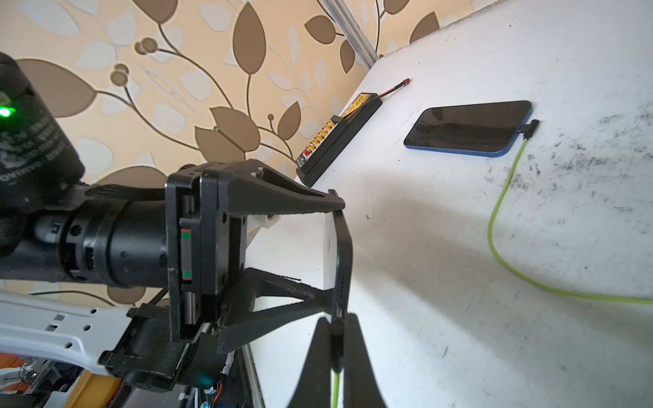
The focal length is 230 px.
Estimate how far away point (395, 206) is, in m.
0.313
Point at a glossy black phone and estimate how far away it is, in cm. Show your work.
Position in the image: (466, 129)
Endpoints: (406, 136), (519, 127)
Span in pixels = sqrt((519 - 406)^2 + (136 - 127)^2) = 113 px
Physical span: about 14.8 cm
Depth = focal length * physical span / span in pixels = 230 * 14.8 / 113 = 30.1 cm
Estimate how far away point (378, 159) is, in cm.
40.5
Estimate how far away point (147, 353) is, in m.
0.289
